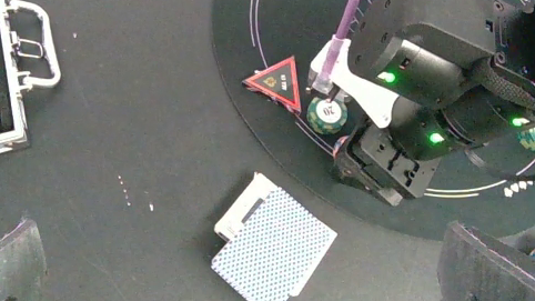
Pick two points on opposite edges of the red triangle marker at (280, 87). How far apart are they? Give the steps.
Actual size ≈ 4.7 cm
Edge pixels: (253, 91), (297, 85)
Size in the image = √((297 - 253)² + (91 - 85)²) = 44 px
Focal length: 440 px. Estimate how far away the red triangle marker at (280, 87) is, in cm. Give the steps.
Depth = focal length · actual size / size in the image = 440 · 4.7 / 44 = 47.0 cm
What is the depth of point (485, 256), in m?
0.080
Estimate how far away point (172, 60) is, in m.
0.470
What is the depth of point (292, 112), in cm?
45.8
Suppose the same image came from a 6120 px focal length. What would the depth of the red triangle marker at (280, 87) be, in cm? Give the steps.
Depth = focal length · actual size / size in the image = 6120 · 4.7 / 44 = 653.7 cm
